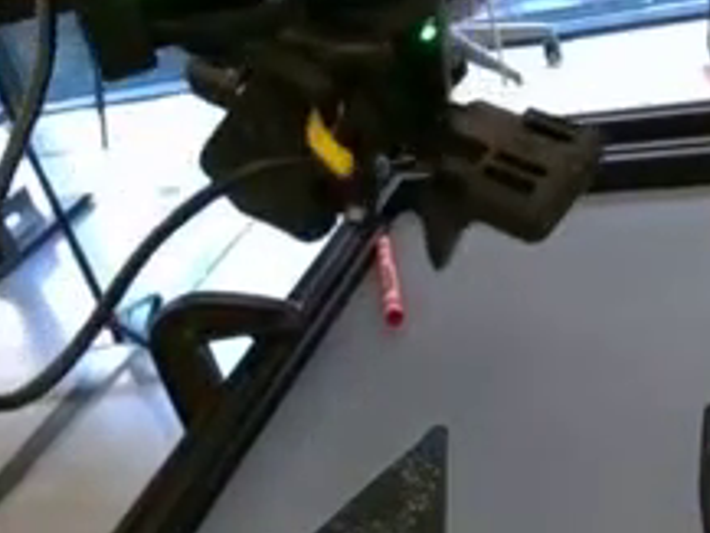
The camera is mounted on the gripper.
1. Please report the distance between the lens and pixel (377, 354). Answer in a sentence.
In this image, the depth of pixel (377, 354) is roughly 19.6 inches.
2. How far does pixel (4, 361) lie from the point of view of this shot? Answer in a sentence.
Along the camera's viewing axis, pixel (4, 361) is 98.5 inches out.
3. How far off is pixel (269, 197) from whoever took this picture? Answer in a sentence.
From the viewpoint of this photo, pixel (269, 197) is 15.0 inches away.
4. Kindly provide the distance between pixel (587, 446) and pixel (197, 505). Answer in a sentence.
From pixel (587, 446) to pixel (197, 505) it is 6.1 inches.
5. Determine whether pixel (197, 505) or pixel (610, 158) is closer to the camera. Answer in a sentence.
Comparing pixel (197, 505) with pixel (610, 158), the nearer to the camera is pixel (197, 505).
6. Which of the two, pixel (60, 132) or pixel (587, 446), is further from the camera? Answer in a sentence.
Comparing how far pixel (60, 132) and pixel (587, 446) are from the camera, the farther is pixel (60, 132).
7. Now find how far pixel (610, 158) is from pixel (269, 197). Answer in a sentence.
The actual distance between pixel (269, 197) and pixel (610, 158) is close to 10.0 inches.
